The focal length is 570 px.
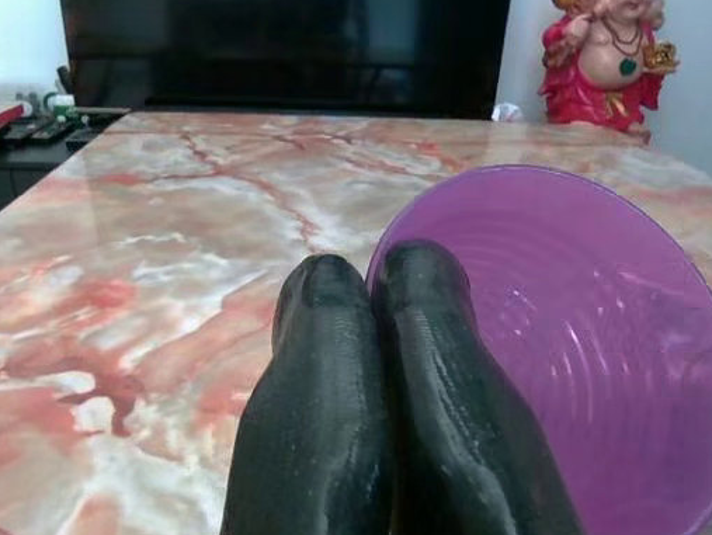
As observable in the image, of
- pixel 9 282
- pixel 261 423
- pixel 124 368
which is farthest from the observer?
pixel 9 282

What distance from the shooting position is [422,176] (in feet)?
2.299

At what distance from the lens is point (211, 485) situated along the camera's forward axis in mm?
268

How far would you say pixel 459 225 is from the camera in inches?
5.14

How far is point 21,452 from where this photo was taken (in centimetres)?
27.5

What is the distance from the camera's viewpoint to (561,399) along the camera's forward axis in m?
0.136

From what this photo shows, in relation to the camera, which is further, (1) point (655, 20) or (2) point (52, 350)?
(1) point (655, 20)

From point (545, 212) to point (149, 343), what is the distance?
298 mm

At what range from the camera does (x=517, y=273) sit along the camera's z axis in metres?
0.138

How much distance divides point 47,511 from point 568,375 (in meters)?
0.234

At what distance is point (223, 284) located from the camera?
43.3 centimetres

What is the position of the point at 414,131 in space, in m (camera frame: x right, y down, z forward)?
(0.096, -0.221, 0.905)

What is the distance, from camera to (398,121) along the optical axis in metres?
0.957

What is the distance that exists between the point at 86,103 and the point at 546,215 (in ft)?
4.685

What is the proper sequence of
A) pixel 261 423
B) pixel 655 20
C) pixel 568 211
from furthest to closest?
pixel 655 20 → pixel 568 211 → pixel 261 423

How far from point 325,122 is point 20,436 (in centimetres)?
72.9

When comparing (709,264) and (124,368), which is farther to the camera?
(709,264)

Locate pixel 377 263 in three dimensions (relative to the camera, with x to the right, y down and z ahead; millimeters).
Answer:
(4, -1, 118)

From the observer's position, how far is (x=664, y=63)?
1294 millimetres

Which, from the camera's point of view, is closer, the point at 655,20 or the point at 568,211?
the point at 568,211

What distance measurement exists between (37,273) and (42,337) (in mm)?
98

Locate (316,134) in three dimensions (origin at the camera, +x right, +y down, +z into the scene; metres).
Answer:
(-0.060, -0.207, 0.859)

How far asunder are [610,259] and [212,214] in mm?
474
